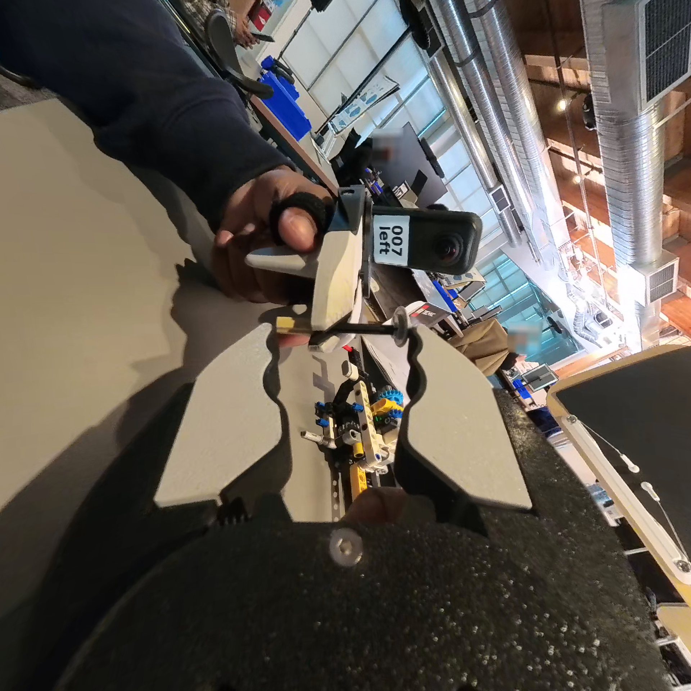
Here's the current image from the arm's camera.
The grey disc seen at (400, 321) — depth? 12.8 centimeters
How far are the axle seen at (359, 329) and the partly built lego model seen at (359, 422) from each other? 12.2 centimeters
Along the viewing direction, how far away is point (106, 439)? 12.3 centimeters
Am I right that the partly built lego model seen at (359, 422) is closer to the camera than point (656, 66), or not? yes
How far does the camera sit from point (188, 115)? 18.8 centimeters
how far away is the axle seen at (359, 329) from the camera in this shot 13.1 centimeters
